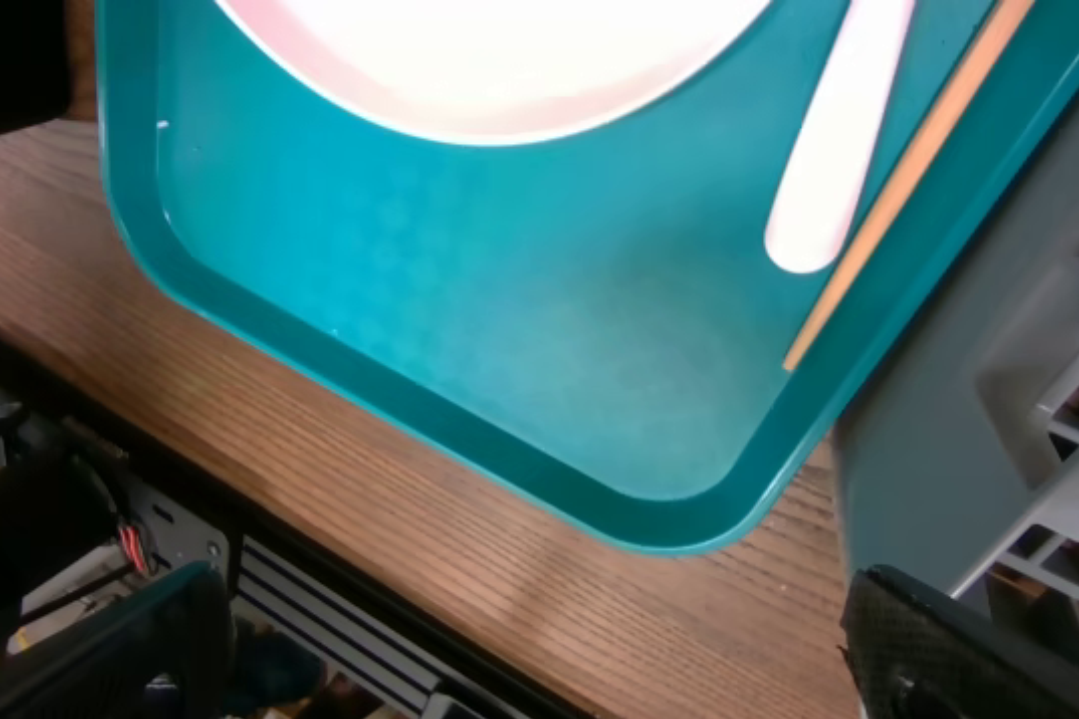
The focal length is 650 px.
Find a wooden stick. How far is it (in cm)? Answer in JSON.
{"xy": [901, 191], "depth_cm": 17.7}
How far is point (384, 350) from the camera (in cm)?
27.7
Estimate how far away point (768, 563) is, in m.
0.252
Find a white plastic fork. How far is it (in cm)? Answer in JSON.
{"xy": [830, 149], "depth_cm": 17.7}
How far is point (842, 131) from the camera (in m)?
0.174
